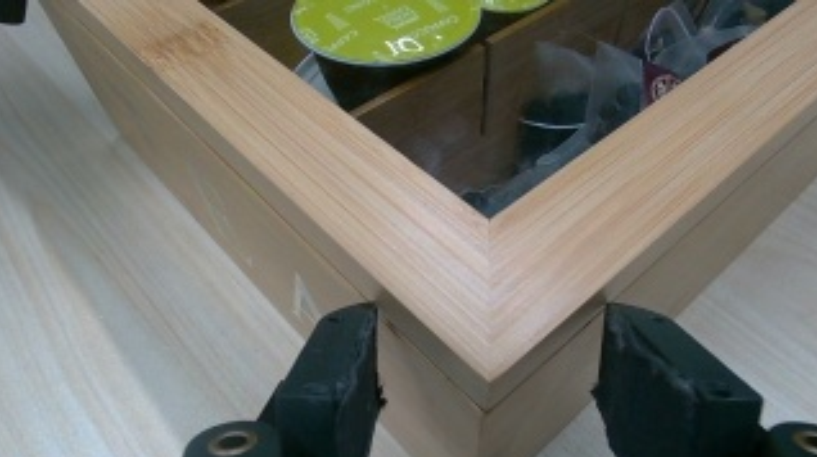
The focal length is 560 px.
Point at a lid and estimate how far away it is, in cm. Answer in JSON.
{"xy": [368, 32], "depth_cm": 14.9}
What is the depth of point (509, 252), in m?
0.100
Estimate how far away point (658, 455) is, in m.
0.077
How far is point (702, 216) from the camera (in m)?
0.102
